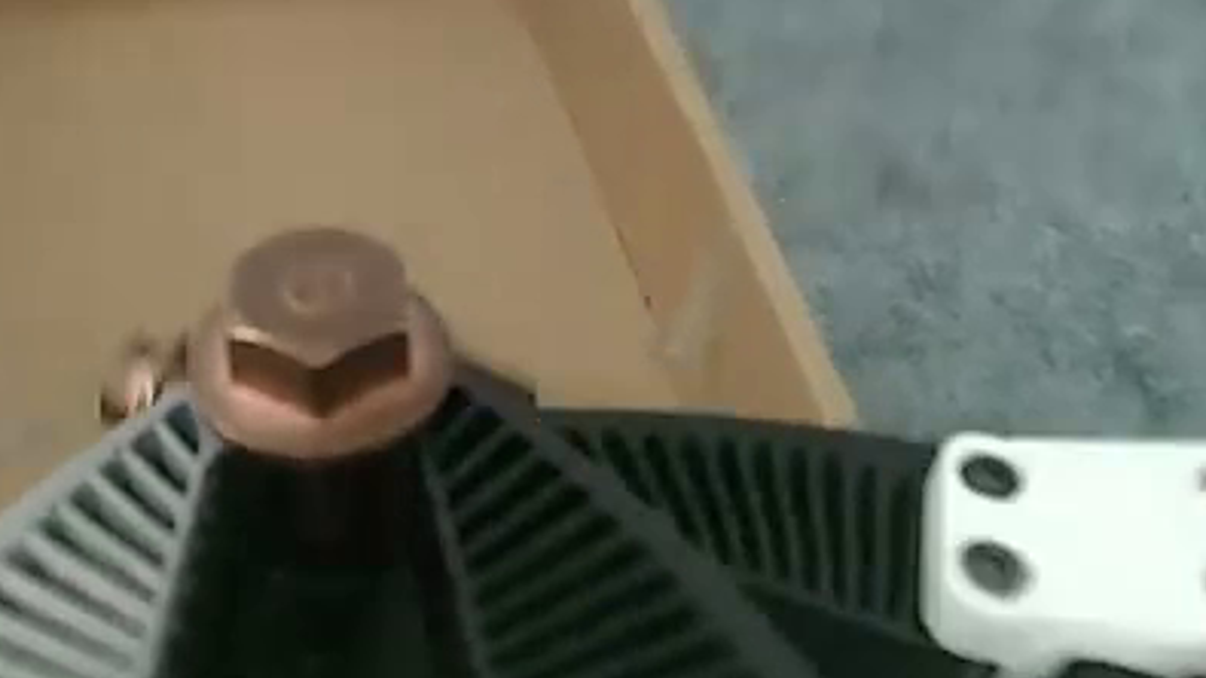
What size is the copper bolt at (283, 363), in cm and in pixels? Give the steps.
Real span ≈ 2.1 cm
Opposite edges: (200, 405), (419, 296)
Apparent span = √((419 - 200)² + (405 - 296)²) = 245 px
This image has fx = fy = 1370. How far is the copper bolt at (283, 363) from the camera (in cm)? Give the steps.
Depth = focal length × real span / apparent span = 1370 × 2.1 / 245 = 11.7 cm
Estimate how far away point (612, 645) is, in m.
0.092
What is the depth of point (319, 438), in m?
0.115
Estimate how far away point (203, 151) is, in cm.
28.4
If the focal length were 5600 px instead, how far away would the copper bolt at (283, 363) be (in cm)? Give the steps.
Depth = focal length × real span / apparent span = 5600 × 2.1 / 245 = 48.0 cm
